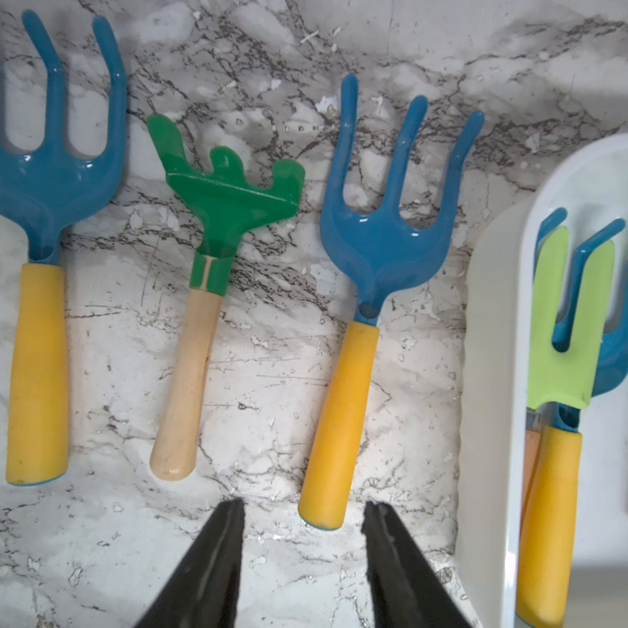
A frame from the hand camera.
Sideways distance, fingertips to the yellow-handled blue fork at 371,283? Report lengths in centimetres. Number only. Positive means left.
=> -3.8
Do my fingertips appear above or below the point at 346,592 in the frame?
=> above
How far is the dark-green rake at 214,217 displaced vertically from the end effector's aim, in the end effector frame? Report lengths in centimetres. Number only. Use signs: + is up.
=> 4.9
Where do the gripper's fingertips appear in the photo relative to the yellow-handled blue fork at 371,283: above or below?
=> below
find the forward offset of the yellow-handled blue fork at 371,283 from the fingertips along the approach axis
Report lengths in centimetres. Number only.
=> 11.4
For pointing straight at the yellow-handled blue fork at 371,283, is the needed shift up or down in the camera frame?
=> up
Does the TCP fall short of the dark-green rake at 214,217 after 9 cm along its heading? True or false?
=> true
